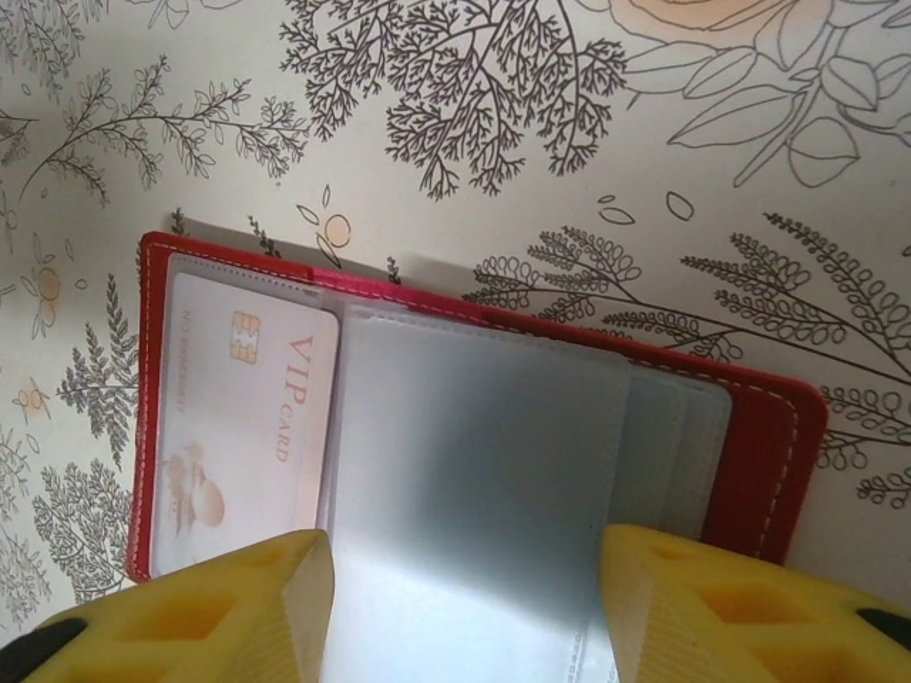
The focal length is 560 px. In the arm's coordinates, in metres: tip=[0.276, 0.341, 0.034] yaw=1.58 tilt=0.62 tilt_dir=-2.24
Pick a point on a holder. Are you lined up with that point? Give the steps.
Holder: at (775, 456)
Going straight down, the gripper lands at: (502, 523)
Gap right in the picture ~ 0.045 m
Gap up in the picture ~ 0.017 m
Picture right, in the arm's axes = (cos(yaw), sin(yaw)) = (cos(1.58), sin(1.58)) = (-0.009, 1.000)
Picture up, in the arm's axes = (-sin(yaw), cos(yaw)) = (-1.000, -0.009)
Move = gap right * picture right + gap up * picture up = 0.045 * (-0.009, 1.000) + 0.017 * (-1.000, -0.009) = (-0.017, 0.045) m
Target = tip + move = (0.276, 0.341) + (-0.017, 0.045) = (0.259, 0.386) m
Distance to move = sqrt((-0.017)**2 + 0.045**2) = 0.048 m
Lined up (within 0.02 m)? 0.048 >= 0.02, so no
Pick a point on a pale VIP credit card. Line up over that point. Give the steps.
Pale VIP credit card: at (242, 427)
Going straight down, the gripper lands at: (502, 523)
Gap right in the picture ~ -0.067 m
Gap up in the picture ~ 0.013 m
Picture right, in the arm's axes = (cos(yaw), sin(yaw)) = (cos(1.58), sin(1.58)) = (-0.009, 1.000)
Picture up, in the arm's axes = (-sin(yaw), cos(yaw)) = (-1.000, -0.009)
Move = gap right * picture right + gap up * picture up = -0.067 * (-0.009, 1.000) + 0.013 * (-1.000, -0.009) = (-0.012, -0.067) m
Target = tip + move = (0.276, 0.341) + (-0.012, -0.067) = (0.264, 0.274) m
Distance to move = sqrt((-0.012)**2 + (-0.067)**2) = 0.068 m
Lined up before the move (within 0.02 m)? 0.068 >= 0.02, so no
